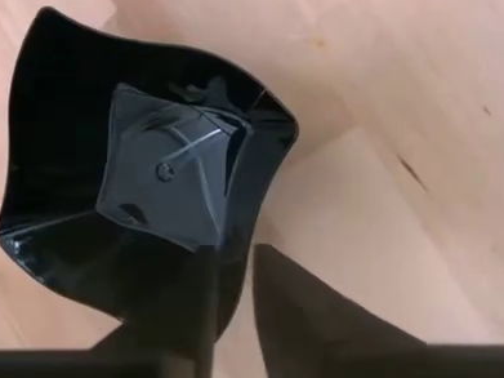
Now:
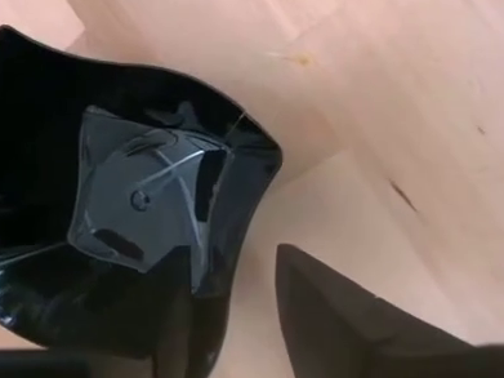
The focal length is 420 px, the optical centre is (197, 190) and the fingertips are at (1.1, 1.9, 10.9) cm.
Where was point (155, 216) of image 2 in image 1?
[178, 186]
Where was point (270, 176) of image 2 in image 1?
[285, 148]
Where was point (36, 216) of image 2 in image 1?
[69, 184]
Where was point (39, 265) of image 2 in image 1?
[71, 229]
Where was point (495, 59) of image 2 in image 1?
[503, 44]
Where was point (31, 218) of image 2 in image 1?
[67, 185]
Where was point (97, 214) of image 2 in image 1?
[123, 184]
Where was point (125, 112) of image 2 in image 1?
[153, 90]
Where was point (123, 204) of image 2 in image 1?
[148, 175]
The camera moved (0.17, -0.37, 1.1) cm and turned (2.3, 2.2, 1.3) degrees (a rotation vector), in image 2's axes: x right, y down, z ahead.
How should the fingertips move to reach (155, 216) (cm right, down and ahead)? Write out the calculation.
In image 1: (178, 186)
Lens distortion: small, but there's too little parallax to triangulate reliably
Depth ≈ 13.2 cm
Right of the camera = (x - centre x) · depth / focal length = (155 - 197) · 13.2 / 420 = -1.3 cm
Down from the camera = (y - centre y) · depth / focal length = (216 - 190) · 13.2 / 420 = 0.8 cm
Offset = (right, down, depth) - fingertips = (-1.3, 0.8, 13.2) - (1.1, 1.9, 10.9) = (-2.4, -1.1, 2.3) cm
Between the fingers? no
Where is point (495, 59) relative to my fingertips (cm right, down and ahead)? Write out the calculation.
In image 1: (503, 44)
Lens distortion: small
With the camera's turn undone = (503, 44) rotated by (-2.3, -2.2, -1.3) degrees = (472, 60)
Parallax in x = 472 - 495 = -23 px
Pixels from centre = 472 - 197 = 275 px
Depth = (focal length · move right - pixels from centre · move ahead) / parallax = (420 · 0.17 - 275 · 1.1) / (-23) = (71.4 - 302.5) / (-23) = -231.1 / (-23) = 10.0 cm
Right of the camera = (x - centre x) · depth / focal length = (495 - 197) · 10.0 / 420 = 7.1 cm
Down from the camera = (y - centre y) · depth / focal length = (59 - 190) · 10.0 / 420 = -3.1 cm
Offset = (right, down, depth) - fingertips = (7.1, -3.1, 10.0) - (1.1, 1.9, 10.9) = (6.0, -5.0, -0.9) cm
Between the fingers? no
